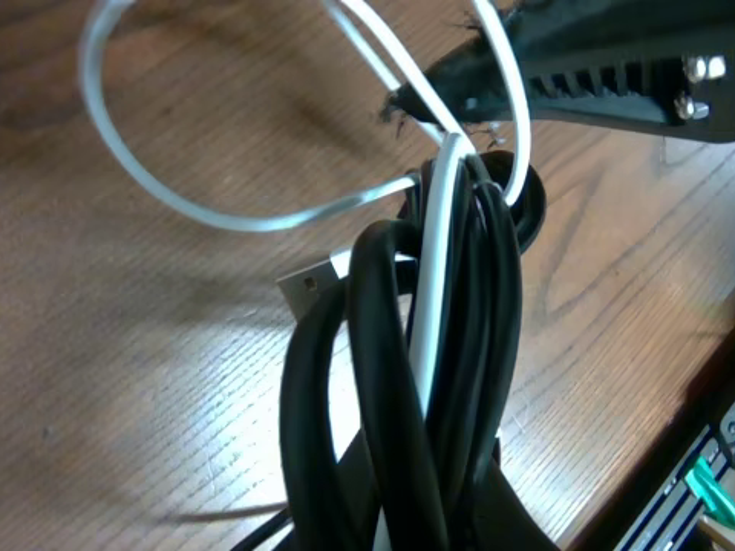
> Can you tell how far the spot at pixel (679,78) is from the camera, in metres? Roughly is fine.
Its depth is about 0.10m.
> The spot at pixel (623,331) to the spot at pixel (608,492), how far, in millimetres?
About 118mm.
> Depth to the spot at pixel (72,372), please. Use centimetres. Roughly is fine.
Its depth is about 22cm.
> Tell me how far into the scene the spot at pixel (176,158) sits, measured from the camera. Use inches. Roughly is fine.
9in.
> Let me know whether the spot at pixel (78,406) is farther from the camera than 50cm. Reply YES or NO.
NO
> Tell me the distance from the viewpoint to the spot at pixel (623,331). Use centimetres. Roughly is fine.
Estimated at 33cm.
